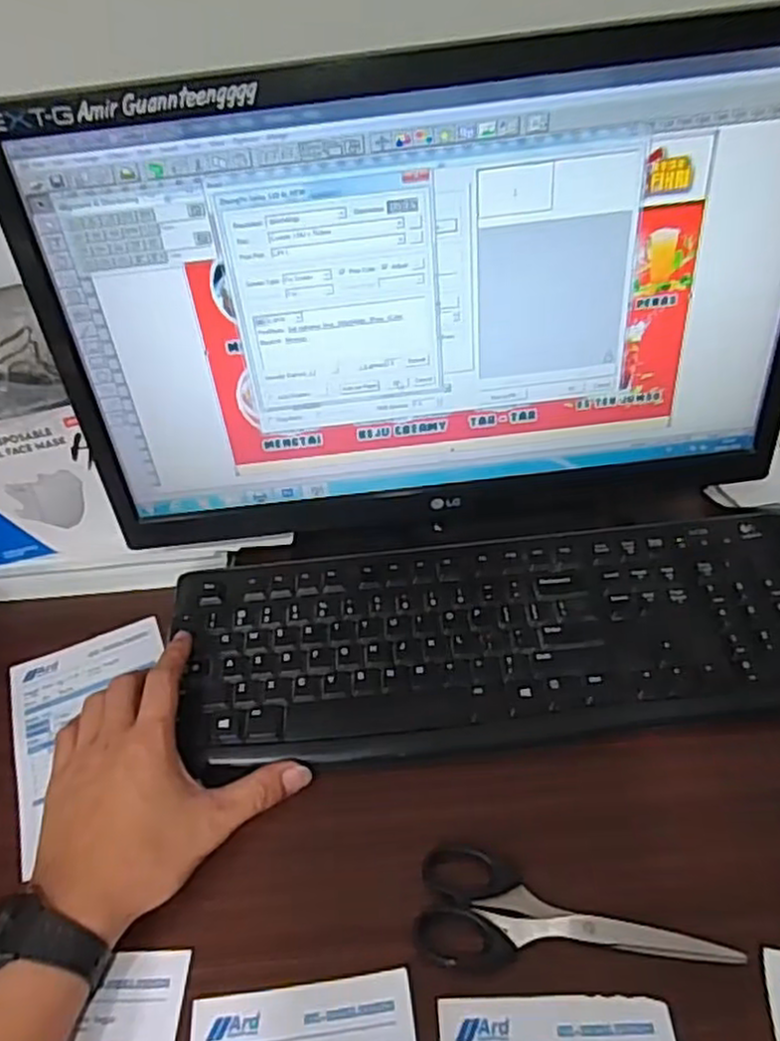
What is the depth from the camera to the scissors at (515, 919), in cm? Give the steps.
Edges: (441, 844), (745, 964)
Physical span parallel to the image plane ≈ 16.1 cm
Span in pixels = √((745 − 441)² + (964 − 844)²) = 327 px
Focal length ≈ 720 px
Depth = focal length × physical span ÷ span in pixels = 720 × 16.1 ÷ 327 = 35.4 cm
